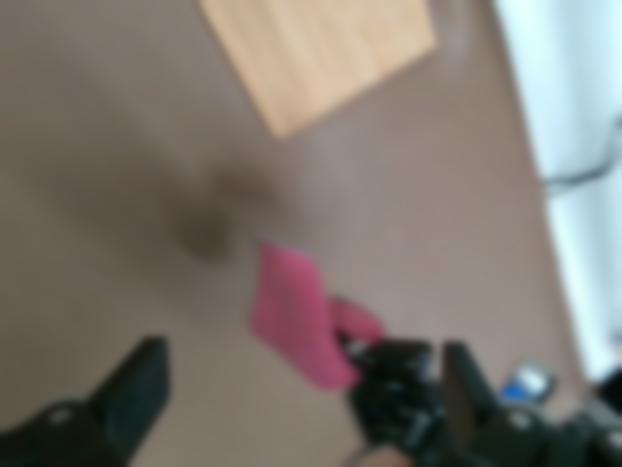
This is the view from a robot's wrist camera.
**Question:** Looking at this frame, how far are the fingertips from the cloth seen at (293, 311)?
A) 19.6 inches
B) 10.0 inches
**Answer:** B) 10.0 inches

